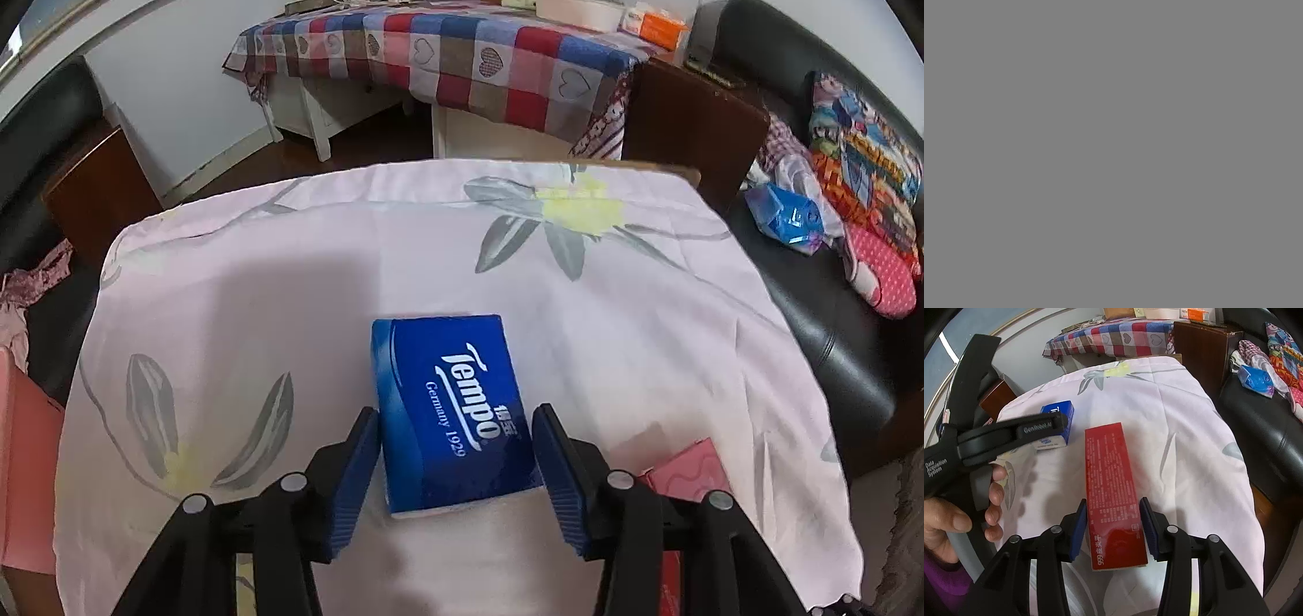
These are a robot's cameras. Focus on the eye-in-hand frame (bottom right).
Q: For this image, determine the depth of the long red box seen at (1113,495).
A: Around 112 mm.
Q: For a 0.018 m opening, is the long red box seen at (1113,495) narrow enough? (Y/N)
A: N.
